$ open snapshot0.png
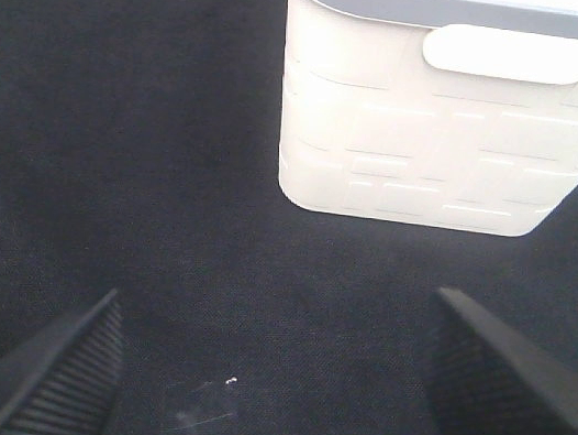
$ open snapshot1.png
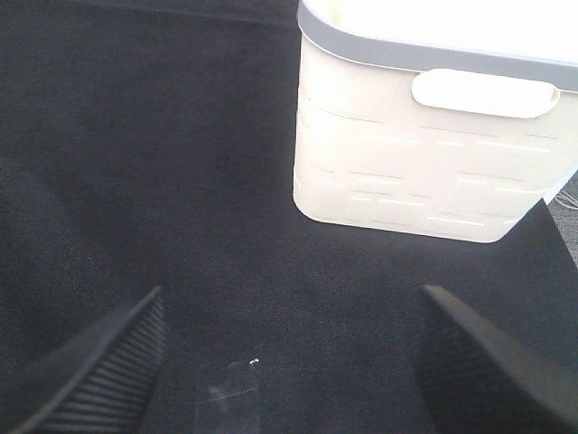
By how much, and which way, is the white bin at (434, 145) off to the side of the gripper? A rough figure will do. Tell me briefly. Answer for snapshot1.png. Just about 112 mm to the right.
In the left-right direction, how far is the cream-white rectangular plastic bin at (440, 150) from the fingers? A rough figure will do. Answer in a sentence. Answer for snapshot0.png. It comes to 114 mm to the right.
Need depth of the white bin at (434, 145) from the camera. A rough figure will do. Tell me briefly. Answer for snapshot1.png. Roughly 336 mm.
